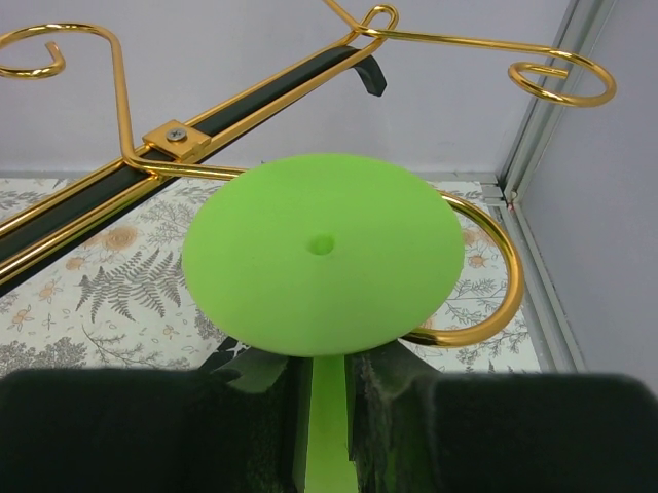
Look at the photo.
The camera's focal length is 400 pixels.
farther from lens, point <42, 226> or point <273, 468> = point <42, 226>
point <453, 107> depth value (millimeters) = 519
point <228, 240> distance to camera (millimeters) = 103
